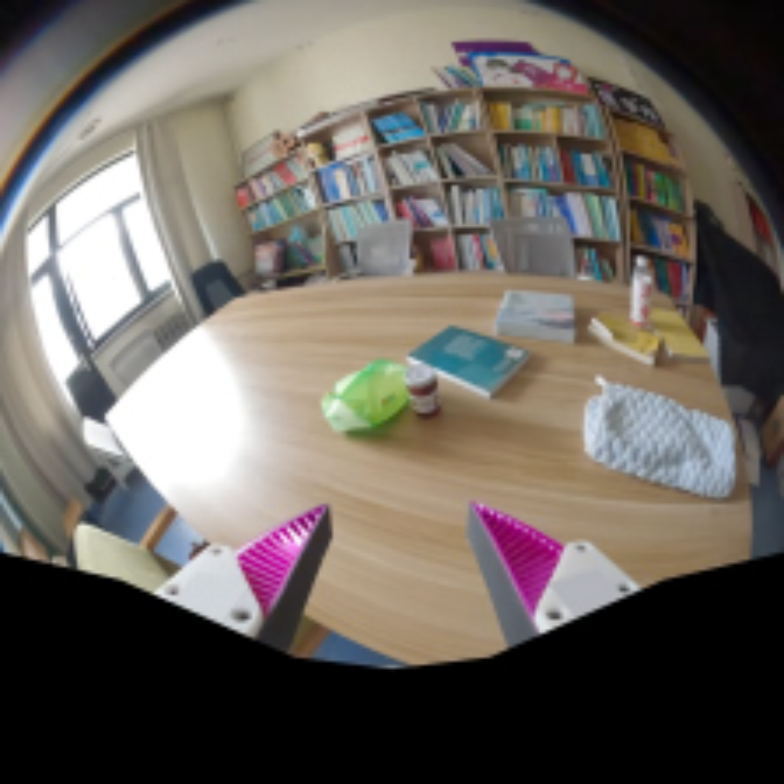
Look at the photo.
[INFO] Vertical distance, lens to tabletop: 40.8 centimetres.
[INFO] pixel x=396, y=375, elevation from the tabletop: 6.6 centimetres.
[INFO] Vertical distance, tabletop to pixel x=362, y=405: 5.6 centimetres.
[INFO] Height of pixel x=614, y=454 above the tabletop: 2.4 centimetres.
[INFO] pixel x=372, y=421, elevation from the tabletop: 2.9 centimetres.
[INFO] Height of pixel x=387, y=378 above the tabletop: 7.0 centimetres.
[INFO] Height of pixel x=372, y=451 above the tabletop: 0.0 centimetres.
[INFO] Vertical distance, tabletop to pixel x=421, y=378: 8.7 centimetres.
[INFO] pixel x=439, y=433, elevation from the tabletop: 0.0 centimetres.
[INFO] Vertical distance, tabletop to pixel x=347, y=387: 8.4 centimetres.
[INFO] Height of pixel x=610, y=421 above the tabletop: 3.9 centimetres.
